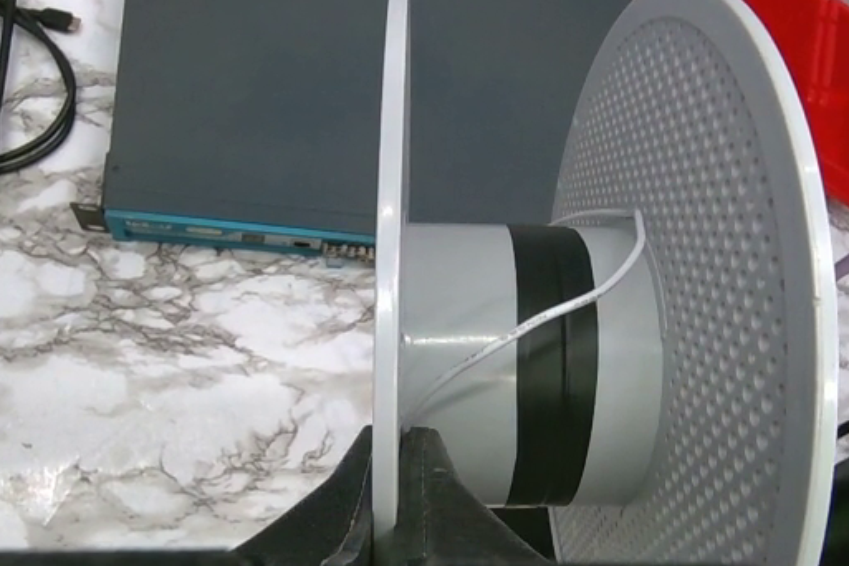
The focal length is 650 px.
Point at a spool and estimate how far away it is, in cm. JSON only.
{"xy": [664, 412], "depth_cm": 14.2}
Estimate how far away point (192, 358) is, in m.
0.466
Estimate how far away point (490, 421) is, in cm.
14.8
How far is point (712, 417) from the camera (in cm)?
12.3
